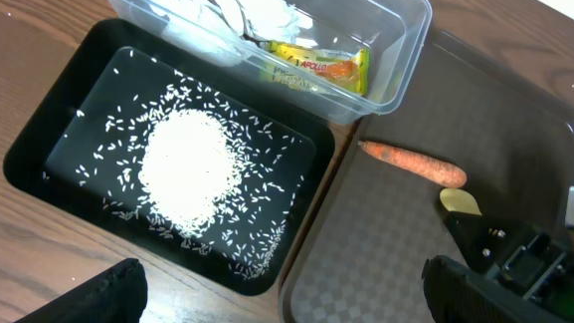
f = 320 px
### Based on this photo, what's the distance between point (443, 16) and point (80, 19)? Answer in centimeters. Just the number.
45.0

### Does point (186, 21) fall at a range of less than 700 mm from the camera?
Yes.

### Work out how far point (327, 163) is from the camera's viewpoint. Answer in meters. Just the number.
0.357

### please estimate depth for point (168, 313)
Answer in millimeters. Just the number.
326

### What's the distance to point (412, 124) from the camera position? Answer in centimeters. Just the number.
40.2

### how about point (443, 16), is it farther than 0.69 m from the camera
No.

